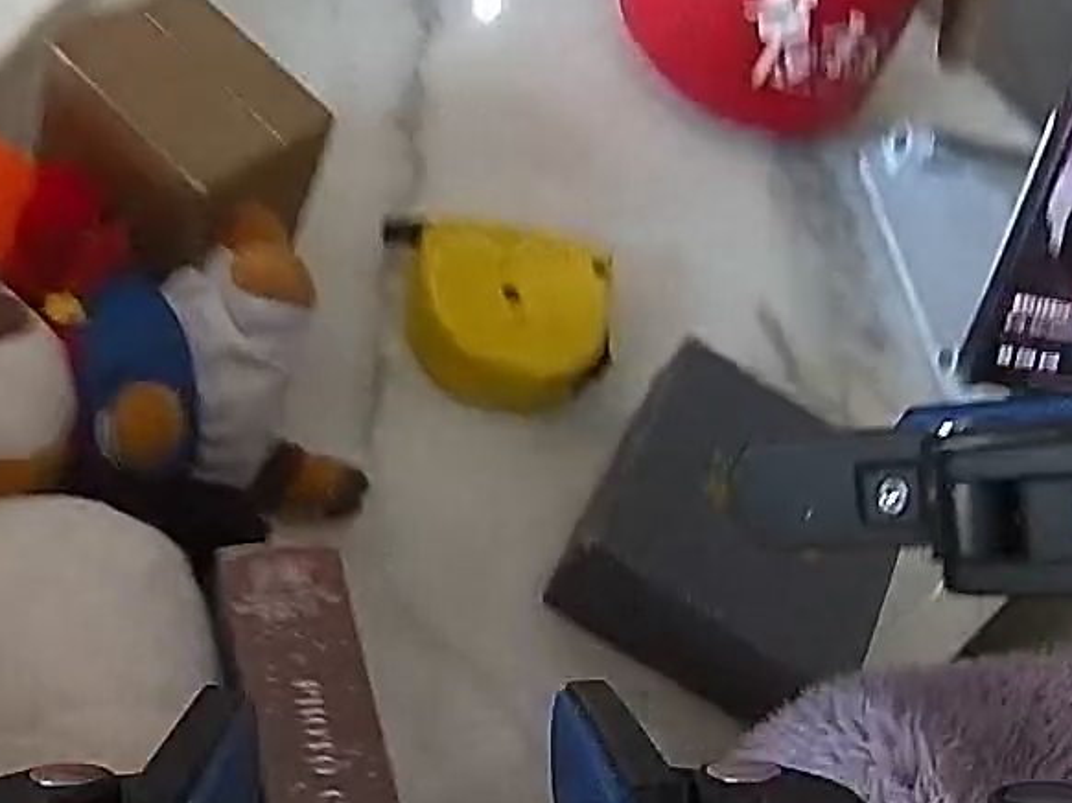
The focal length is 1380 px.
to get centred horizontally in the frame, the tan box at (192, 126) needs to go right.
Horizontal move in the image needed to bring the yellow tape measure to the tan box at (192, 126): left.
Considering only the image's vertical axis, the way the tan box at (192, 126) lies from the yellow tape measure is up.
